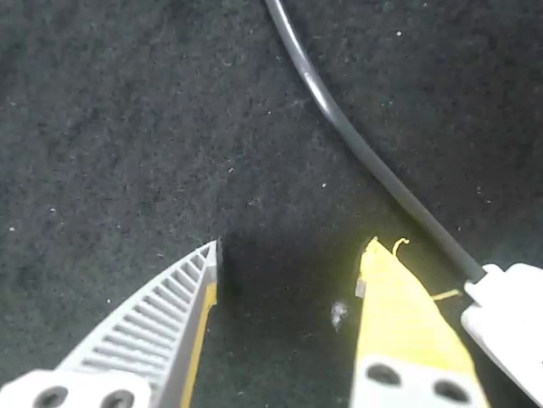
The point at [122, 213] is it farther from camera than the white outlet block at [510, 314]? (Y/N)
Y
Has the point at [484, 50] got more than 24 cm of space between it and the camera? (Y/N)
N
